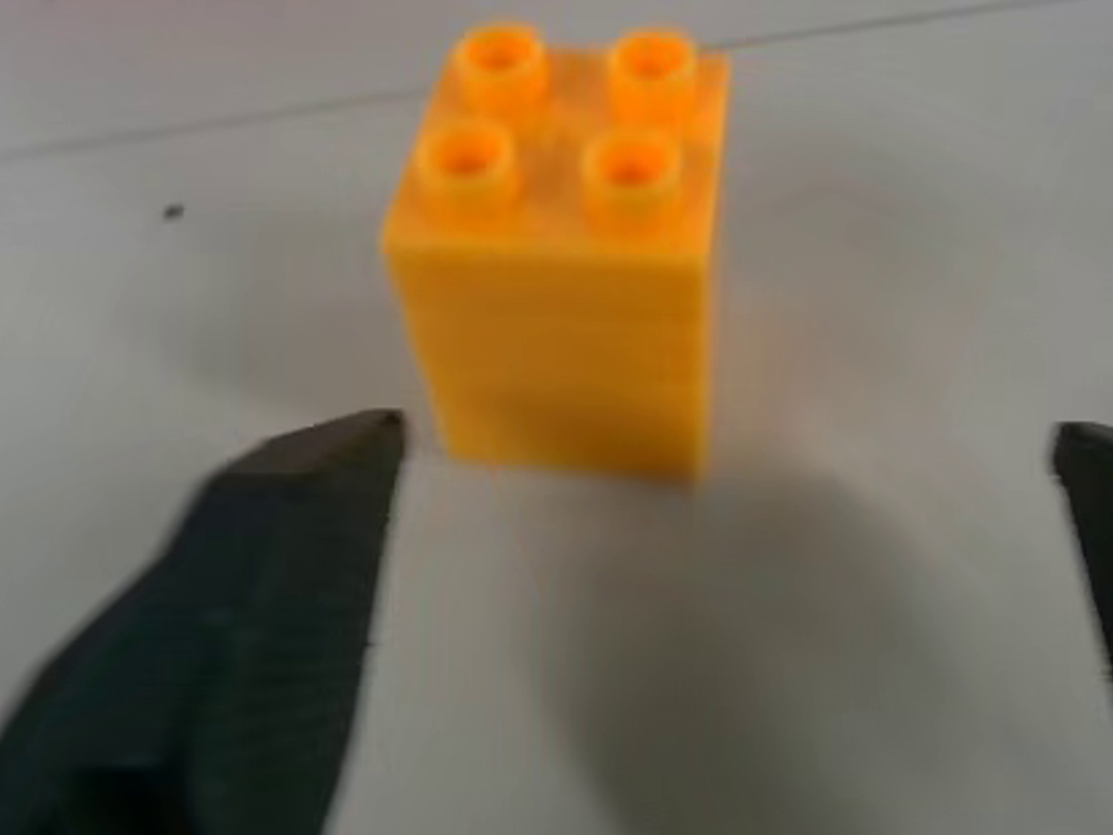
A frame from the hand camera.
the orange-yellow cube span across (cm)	3.4
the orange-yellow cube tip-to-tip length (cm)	5.1
